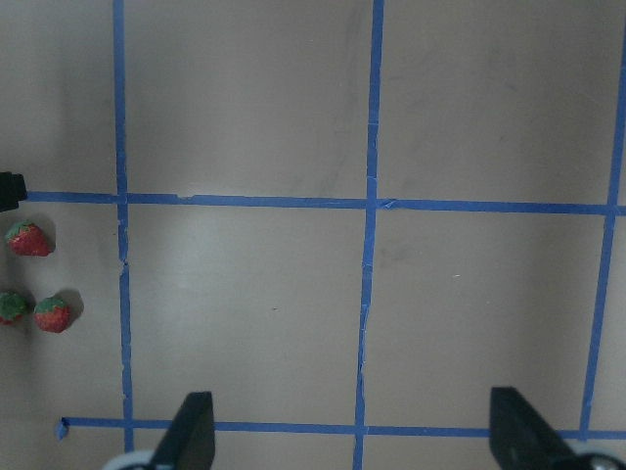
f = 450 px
camera-to-pixel (230, 409) distance: 0.47 metres.
lens-to-pixel (115, 277) distance: 0.45 metres.
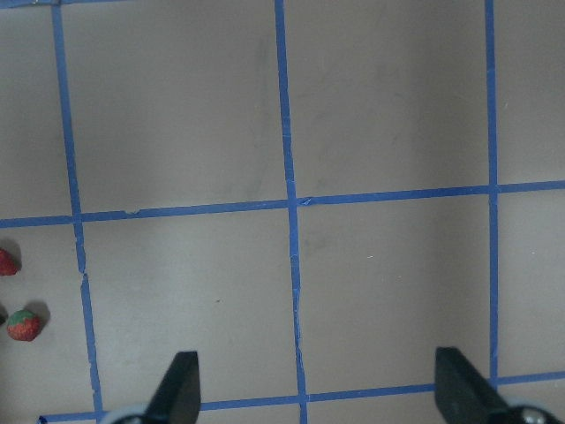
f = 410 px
camera-to-pixel (305, 88) distance: 0.46 metres.
lens-to-pixel (455, 170) distance: 0.48 metres.
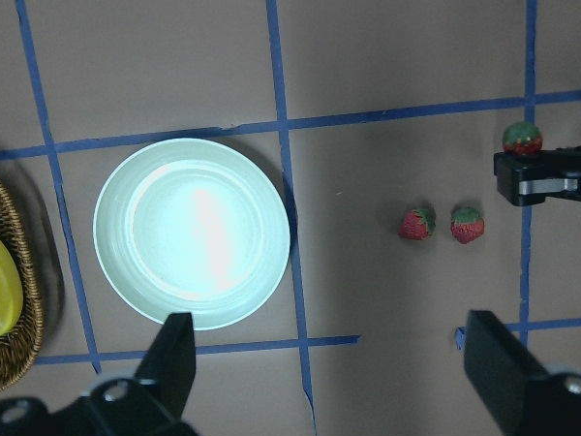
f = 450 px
camera-to-pixel (175, 435) distance: 0.08 metres.
lens-to-pixel (103, 402) distance: 0.10 metres.
